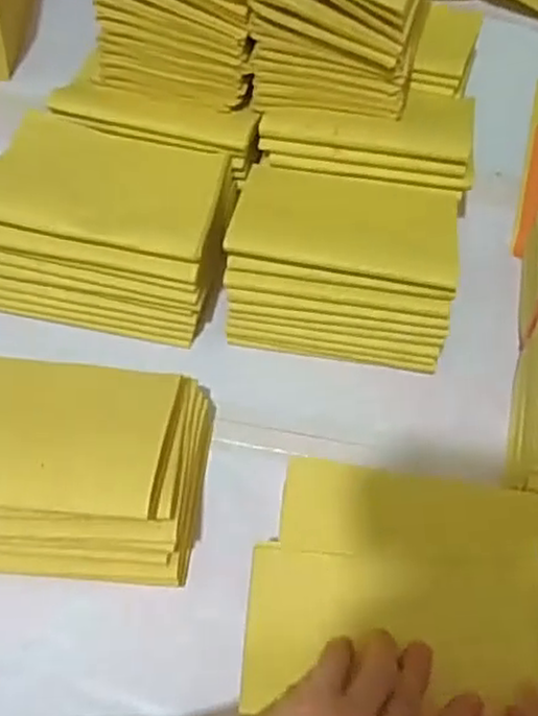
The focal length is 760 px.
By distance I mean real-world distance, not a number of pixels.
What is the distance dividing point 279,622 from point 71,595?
0.167 meters

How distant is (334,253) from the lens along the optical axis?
52.0 cm

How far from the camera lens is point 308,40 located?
547 millimetres

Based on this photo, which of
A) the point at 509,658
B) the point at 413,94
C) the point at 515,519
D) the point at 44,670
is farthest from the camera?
the point at 413,94

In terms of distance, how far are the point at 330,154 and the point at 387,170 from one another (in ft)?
0.153

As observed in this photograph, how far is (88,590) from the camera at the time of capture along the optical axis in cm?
52.7

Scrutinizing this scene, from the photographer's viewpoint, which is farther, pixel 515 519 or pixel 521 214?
pixel 521 214

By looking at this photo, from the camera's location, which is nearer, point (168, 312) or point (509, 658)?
point (509, 658)

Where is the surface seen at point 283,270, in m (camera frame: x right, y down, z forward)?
(0.010, -0.061, 0.531)

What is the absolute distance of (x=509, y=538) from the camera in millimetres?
453

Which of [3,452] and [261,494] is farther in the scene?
[261,494]

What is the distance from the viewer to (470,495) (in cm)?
47.5

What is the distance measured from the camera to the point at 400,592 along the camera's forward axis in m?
0.444

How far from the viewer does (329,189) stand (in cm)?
53.6

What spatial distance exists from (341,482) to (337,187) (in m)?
0.207

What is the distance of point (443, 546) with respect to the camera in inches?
17.83

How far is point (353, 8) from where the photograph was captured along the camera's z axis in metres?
0.522

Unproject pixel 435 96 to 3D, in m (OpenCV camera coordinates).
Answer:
(0.144, -0.227, 0.646)

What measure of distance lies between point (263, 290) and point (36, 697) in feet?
1.009

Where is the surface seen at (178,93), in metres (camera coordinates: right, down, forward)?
(-0.073, -0.212, 0.600)

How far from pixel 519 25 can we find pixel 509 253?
0.293m

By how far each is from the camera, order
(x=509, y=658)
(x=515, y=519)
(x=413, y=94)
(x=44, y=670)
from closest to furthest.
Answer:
1. (x=509, y=658)
2. (x=515, y=519)
3. (x=44, y=670)
4. (x=413, y=94)

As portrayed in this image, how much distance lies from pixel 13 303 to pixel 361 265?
0.889ft
